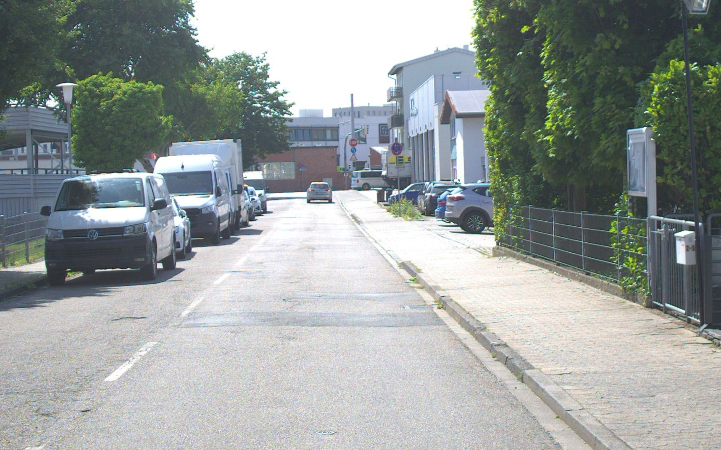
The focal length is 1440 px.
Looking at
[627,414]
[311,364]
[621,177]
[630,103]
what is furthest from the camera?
[621,177]

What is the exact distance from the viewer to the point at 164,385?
11585 millimetres

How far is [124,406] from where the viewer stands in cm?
1056

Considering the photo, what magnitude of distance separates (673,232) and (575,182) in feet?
21.8

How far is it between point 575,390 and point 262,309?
863 centimetres

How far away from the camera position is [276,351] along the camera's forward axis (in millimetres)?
13991

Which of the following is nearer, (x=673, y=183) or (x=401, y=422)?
(x=401, y=422)

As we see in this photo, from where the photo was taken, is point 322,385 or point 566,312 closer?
point 322,385

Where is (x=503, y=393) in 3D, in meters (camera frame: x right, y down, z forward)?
(1.10, 1.30, 11.14)

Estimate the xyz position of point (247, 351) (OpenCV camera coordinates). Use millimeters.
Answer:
(-1100, 1225, 14013)

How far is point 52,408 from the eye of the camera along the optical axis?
10557 mm

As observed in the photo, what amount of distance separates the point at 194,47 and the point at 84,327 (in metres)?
47.3

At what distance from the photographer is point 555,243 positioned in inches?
949

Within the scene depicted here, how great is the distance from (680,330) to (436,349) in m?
2.48

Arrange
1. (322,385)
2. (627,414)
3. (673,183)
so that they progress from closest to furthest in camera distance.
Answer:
1. (627,414)
2. (322,385)
3. (673,183)

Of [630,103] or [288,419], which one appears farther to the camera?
[630,103]

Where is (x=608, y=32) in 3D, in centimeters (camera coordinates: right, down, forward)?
(341, -263, 1982)

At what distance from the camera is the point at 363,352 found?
13963 mm

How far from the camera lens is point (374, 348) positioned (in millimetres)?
14458

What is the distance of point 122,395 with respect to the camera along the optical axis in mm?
11079

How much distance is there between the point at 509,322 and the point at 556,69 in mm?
9109

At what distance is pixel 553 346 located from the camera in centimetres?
1366

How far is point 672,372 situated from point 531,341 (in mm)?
2654
